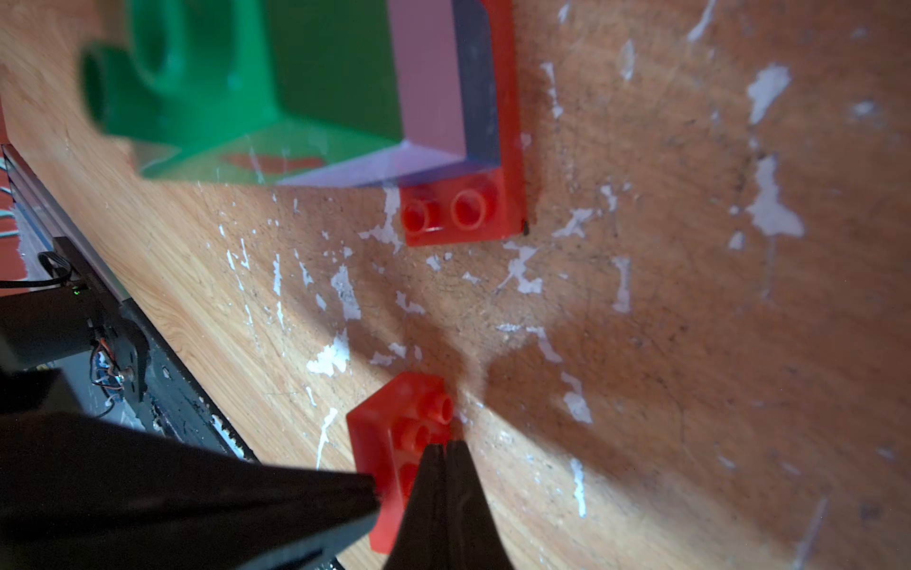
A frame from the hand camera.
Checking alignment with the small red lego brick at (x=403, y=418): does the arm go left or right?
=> left
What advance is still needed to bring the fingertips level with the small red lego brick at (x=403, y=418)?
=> The small red lego brick at (x=403, y=418): 0.9 cm.
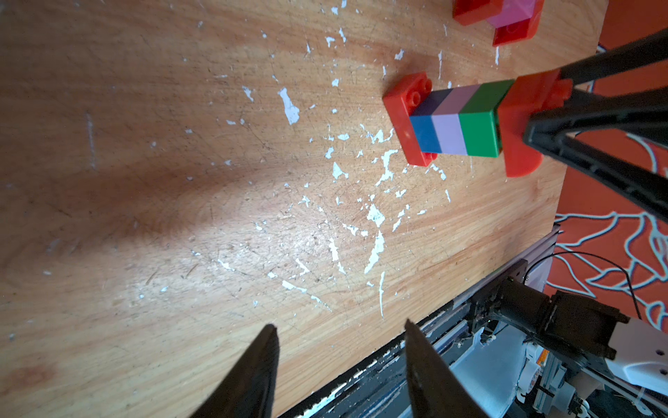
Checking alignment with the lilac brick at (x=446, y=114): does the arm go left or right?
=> right
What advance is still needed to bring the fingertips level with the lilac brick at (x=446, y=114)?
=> The lilac brick at (x=446, y=114): 10.0 cm.
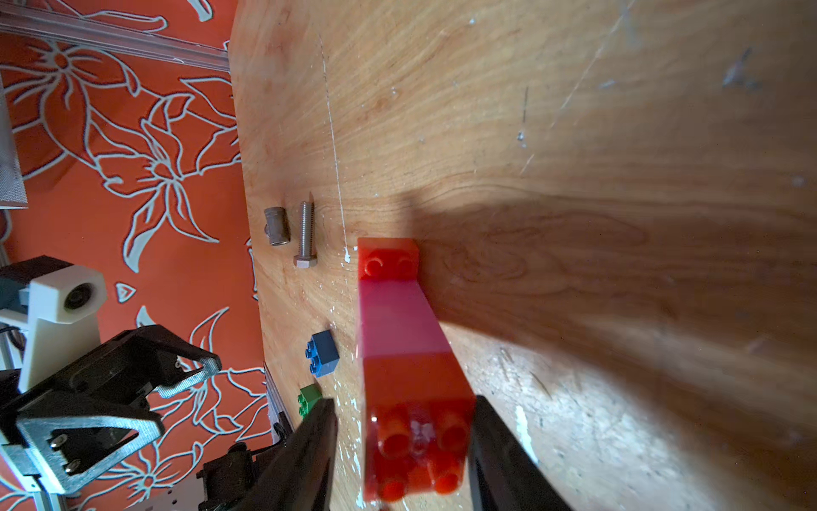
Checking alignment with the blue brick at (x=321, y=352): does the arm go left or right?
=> left
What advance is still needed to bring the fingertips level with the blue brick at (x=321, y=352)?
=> The blue brick at (x=321, y=352): 15.3 cm.
